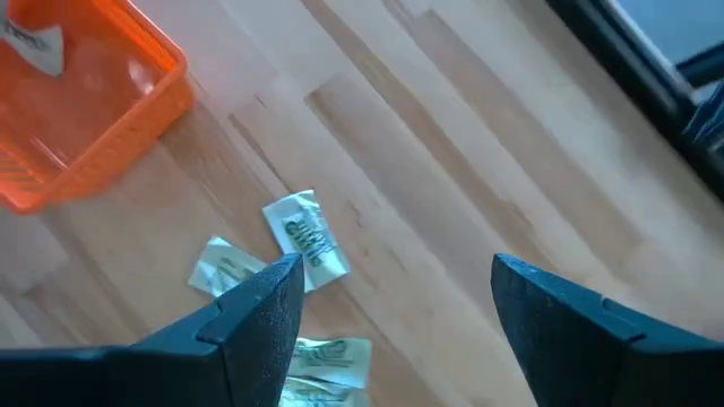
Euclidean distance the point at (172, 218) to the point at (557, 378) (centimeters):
23.1
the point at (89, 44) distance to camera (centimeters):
23.7
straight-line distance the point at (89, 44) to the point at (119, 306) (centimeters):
17.1
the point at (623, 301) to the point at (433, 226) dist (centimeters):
14.4
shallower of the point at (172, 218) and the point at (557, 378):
point at (557, 378)
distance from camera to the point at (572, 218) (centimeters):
25.5
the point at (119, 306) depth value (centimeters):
22.9
